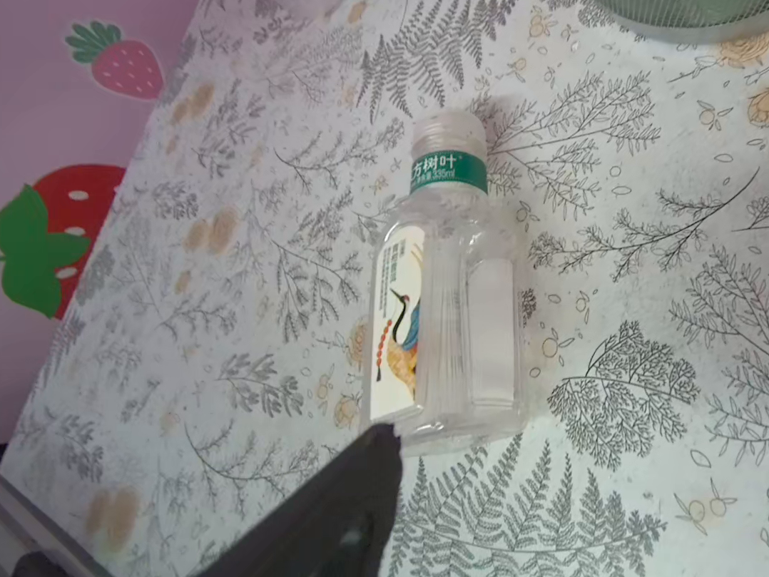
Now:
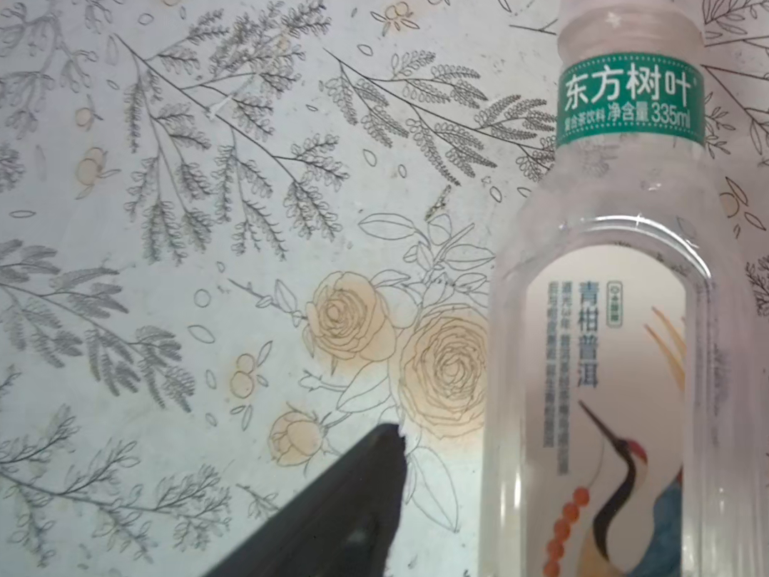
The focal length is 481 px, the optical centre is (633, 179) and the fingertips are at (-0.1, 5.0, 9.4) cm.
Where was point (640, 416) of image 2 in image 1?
[407, 285]
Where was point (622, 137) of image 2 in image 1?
[420, 188]
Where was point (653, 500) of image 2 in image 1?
[410, 314]
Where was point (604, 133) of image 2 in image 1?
[415, 190]
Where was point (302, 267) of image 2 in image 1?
[345, 321]
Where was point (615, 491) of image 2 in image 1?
[399, 316]
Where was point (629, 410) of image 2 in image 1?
[404, 284]
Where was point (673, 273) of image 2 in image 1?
[420, 228]
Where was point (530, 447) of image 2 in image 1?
[375, 313]
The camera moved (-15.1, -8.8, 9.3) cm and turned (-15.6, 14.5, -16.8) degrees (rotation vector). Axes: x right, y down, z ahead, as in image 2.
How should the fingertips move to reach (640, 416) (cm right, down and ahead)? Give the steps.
In image 1: (407, 285)
Lens distortion: small
Corrected for the turn = (407, 285) rotated by (15.6, -14.5, 16.8) degrees = (231, 59)
Shift in x = 231 - 640 = -409 px
Pixels from centre = 231 - 633 = -402 px
Depth = (focal length · move right - pixels from centre · move ahead) / shift = (481 · (-15.1) - (-402) · 9.3) / (-409) = (-7263.1 - (-3738.6)) / (-409) = -3524.5 / (-409) = 8.6 cm
Right of the camera ≈ 0.1 cm
Down from the camera ≈ 4.0 cm
Offset = (right, down, depth) - fingertips = (0.1, 4.0, 8.6) - (-0.1, 5.0, 9.4) = (0.2, -1.0, -0.8) cm
Between the fingers? maybe
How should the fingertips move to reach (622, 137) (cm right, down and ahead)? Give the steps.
In image 1: (420, 188)
Lens distortion: small
Corrected for the turn = (420, 188) rotated by (15.6, -14.5, 16.8) degrees = (265, -53)
Shift in x = 265 - 622 = -357 px
Pixels from centre = 265 - 633 = -368 px
Depth = (focal length · move right - pixels from centre · move ahead) / shift = (481 · (-15.1) - (-368) · 9.3) / (-357) = (-7263.1 - (-3422.4)) / (-357) = -3840.7 / (-357) = 10.8 cm
Right of the camera = (x - centre x) · depth / focal length = (622 - 633) · 10.8 / 481 = -0.2 cm
Down from the camera = (y - centre y) · depth / focal length = (137 - 179) · 10.8 / 481 = -0.9 cm
Offset = (right, down, depth) - fingertips = (-0.2, -0.9, 10.8) - (-0.1, 5.0, 9.4) = (-0.1, -5.9, 1.4) cm
Between the fingers? no
